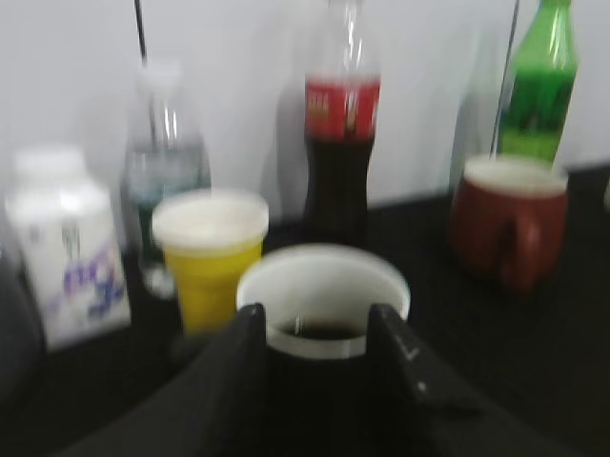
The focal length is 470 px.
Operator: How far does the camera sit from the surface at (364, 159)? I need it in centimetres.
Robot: The camera is 40.2 cm from the surface at (364, 159).
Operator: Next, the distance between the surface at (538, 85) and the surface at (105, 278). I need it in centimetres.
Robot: Best guess: 40.9 cm.
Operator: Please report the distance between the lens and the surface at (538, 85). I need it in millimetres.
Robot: The depth is 445 mm.
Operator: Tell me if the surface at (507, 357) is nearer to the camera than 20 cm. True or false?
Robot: false
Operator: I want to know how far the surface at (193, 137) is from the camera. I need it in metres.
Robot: Looks like 0.357 m.
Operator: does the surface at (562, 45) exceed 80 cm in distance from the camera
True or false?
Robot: false
